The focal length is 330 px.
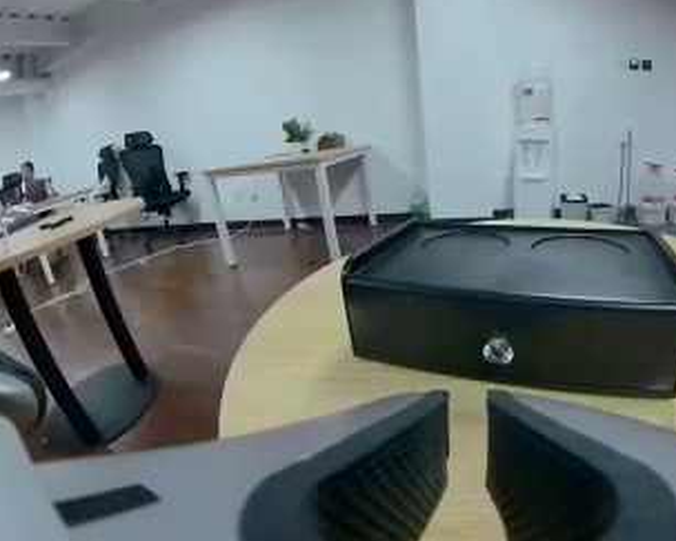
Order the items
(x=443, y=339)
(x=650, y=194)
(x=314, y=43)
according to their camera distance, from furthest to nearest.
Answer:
(x=314, y=43), (x=650, y=194), (x=443, y=339)

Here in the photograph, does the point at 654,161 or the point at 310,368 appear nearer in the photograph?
the point at 310,368

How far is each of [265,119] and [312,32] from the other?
3.047 ft

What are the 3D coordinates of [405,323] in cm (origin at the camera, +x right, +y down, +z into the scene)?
(4.5, 3.7, 23.0)

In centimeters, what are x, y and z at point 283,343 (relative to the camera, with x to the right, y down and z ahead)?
(-4.9, 6.5, 31.4)

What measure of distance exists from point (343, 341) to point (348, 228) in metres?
2.905

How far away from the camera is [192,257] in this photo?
320.1 centimetres

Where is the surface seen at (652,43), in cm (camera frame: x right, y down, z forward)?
(231.5, -181.1, 148.2)

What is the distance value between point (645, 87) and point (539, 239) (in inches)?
116.26

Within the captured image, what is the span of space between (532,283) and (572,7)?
2994mm

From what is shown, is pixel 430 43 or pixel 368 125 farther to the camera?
pixel 368 125

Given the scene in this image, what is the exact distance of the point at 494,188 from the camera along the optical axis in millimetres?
2522

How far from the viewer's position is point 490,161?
2.374 meters

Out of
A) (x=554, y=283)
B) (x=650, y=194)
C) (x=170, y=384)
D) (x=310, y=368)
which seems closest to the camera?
(x=554, y=283)

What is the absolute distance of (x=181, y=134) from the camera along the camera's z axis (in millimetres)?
3725

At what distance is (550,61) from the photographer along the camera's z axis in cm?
195.1

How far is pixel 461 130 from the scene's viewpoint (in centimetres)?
236.9

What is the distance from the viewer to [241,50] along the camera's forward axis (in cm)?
302.9

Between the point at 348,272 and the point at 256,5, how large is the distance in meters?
3.629

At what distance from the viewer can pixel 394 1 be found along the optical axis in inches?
90.47

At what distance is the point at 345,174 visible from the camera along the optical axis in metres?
3.114

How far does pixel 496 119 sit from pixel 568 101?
0.614 metres

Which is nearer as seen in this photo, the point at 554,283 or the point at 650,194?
the point at 554,283
